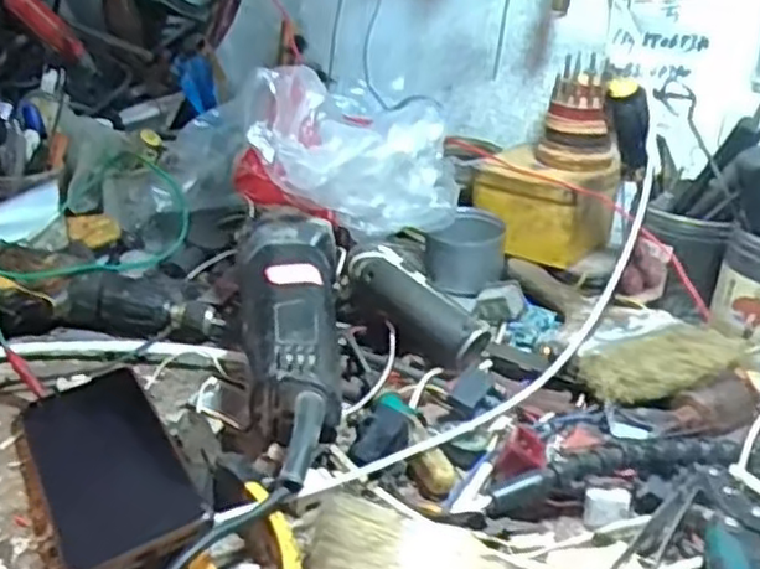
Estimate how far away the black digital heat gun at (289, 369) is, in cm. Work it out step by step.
Opposite edges: (285, 210), (292, 492)
True size ≈ 18.1 cm
Size in the image = √((292 - 285)² + (492 - 210)²) = 282 px
Focal length ≈ 860 px
Depth = focal length × true size / size in the image = 860 × 18.1 / 282 = 55.2 cm
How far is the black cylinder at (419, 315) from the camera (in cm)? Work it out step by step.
Opposite edges: (351, 249), (475, 362)
True size ≈ 11.7 cm
Size in the image = √((475 - 351)² + (362 - 249)²) = 168 px
Depth = focal length × true size / size in the image = 860 × 11.7 / 168 = 59.9 cm
